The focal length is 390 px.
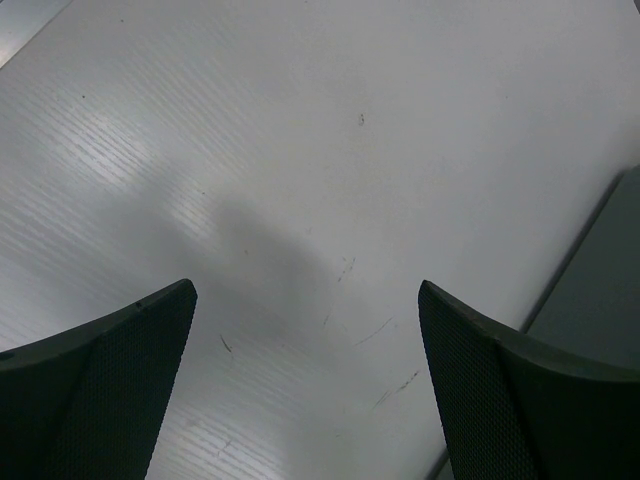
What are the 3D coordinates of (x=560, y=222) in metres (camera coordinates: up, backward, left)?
(0.019, -0.348, -0.215)

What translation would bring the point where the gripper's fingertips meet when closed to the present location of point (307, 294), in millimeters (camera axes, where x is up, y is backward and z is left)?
(-17, -110, 2)

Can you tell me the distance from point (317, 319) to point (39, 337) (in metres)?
0.157

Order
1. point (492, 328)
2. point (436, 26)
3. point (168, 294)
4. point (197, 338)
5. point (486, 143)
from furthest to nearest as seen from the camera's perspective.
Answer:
point (486, 143)
point (436, 26)
point (197, 338)
point (168, 294)
point (492, 328)

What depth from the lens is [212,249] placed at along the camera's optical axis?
232 millimetres

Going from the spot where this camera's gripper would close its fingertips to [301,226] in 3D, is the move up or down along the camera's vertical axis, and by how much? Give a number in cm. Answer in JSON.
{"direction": "up", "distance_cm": 2.8}

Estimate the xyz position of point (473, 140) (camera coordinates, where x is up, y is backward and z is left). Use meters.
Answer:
(0.079, -0.299, -0.117)

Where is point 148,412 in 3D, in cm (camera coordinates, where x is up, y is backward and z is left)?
(-4.7, -10.9, 4.8)

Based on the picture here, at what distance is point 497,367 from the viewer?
0.267 feet

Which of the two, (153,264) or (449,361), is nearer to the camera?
(449,361)

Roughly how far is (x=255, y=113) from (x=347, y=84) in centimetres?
6.5

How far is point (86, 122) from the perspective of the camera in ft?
0.654

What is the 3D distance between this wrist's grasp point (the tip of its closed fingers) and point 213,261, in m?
0.101

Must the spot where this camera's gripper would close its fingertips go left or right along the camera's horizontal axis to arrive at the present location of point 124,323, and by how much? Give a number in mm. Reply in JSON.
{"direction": "left", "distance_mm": 43}

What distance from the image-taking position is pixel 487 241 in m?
0.316

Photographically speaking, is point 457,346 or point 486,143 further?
point 486,143

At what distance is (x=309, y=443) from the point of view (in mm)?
272

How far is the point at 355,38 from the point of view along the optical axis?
9.92 inches

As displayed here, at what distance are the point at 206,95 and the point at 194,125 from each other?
0.018 m

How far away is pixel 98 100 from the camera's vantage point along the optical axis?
0.658ft

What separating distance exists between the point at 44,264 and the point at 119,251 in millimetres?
35

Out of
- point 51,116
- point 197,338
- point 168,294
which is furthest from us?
point 197,338

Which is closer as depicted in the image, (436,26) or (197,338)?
(197,338)

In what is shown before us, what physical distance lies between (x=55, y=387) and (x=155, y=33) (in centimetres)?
19.8

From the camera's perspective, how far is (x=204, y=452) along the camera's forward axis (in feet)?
0.799

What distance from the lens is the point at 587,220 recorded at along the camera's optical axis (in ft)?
1.190

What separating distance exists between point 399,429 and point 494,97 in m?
0.268
